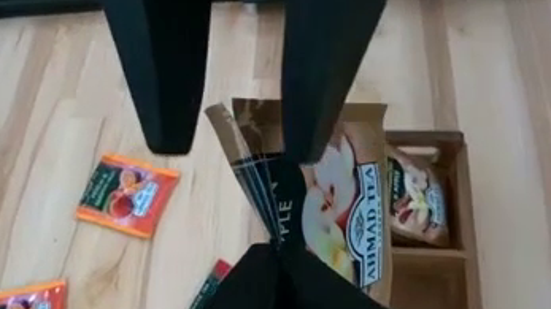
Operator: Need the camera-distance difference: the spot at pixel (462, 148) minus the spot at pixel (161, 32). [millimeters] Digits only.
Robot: 260
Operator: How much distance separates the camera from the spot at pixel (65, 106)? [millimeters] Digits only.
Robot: 487
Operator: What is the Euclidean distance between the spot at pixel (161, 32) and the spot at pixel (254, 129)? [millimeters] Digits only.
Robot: 27
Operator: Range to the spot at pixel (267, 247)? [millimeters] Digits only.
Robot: 102
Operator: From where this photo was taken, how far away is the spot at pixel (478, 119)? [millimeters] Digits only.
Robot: 429
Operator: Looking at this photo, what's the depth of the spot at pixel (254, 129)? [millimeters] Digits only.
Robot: 107
